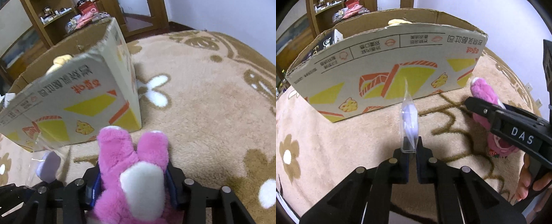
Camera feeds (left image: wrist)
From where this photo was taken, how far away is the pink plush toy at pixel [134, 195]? 7.4cm.
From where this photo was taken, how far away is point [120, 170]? 8.4cm.
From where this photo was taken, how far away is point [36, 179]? 14.9cm.
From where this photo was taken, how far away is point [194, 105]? 15.5cm.
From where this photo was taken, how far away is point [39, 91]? 8.8cm.
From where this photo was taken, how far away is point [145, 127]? 15.8cm.
